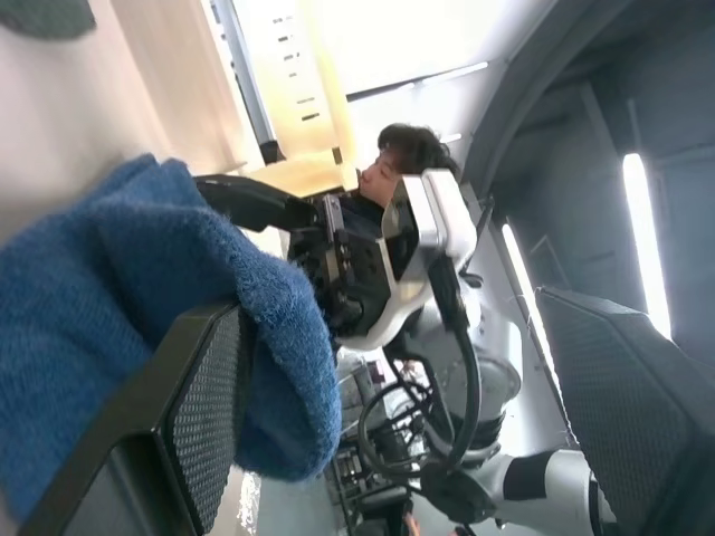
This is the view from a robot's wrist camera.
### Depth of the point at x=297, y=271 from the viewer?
Maybe 100 millimetres.

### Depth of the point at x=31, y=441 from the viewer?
Maybe 84 millimetres.

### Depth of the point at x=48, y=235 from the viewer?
Maybe 100 millimetres.

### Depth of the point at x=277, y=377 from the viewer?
Maybe 104 millimetres.

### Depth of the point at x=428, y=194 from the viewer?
Maybe 209 millimetres.

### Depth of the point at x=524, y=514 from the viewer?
Maybe 328 millimetres.

